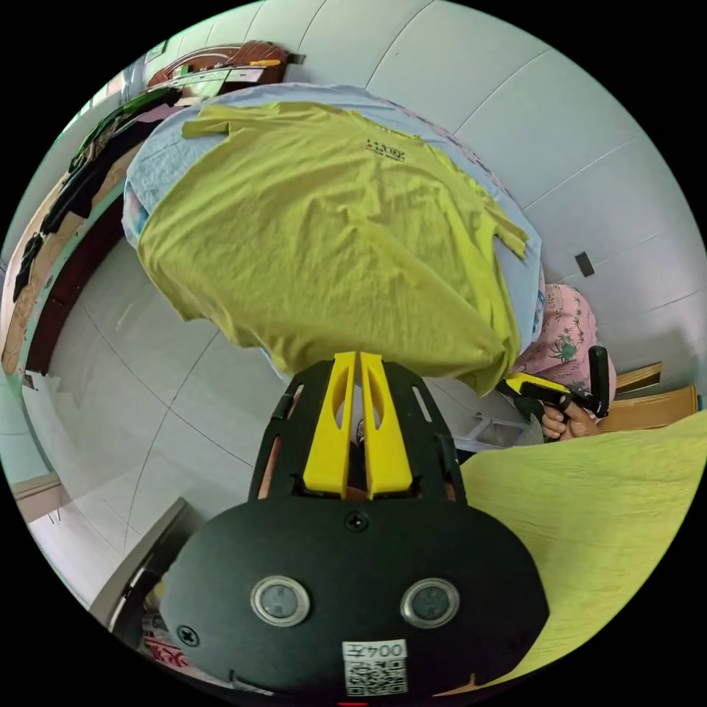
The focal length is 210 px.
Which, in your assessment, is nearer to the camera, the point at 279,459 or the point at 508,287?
the point at 279,459

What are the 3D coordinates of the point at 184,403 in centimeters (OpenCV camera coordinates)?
(-87.2, 22.3, 82.1)

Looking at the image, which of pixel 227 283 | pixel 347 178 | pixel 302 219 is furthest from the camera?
pixel 347 178

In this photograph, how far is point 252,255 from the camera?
0.709 feet

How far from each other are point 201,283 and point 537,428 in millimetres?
1889

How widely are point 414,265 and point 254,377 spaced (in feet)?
3.042

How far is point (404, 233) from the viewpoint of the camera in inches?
10.99

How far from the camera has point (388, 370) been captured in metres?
0.107

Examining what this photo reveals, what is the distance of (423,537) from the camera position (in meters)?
0.041

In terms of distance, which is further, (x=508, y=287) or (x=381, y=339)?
(x=508, y=287)

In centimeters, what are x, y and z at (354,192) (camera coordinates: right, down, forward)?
(-0.4, -26.0, 26.4)

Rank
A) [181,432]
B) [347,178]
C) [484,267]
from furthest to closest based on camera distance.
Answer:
1. [181,432]
2. [484,267]
3. [347,178]

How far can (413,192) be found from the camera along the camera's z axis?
0.313 m

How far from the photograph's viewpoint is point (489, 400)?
4.754 ft

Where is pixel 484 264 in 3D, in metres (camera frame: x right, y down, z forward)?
(0.233, -0.174, 0.315)

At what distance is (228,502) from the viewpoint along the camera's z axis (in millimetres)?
839

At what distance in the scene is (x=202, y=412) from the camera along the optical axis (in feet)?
2.786

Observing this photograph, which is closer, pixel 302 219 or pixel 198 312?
pixel 302 219

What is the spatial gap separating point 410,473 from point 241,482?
3.918 ft

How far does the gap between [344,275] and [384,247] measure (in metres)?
0.078

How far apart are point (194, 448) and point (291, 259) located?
1118 mm

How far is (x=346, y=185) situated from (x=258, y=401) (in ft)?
3.166

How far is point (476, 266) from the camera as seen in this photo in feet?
1.035
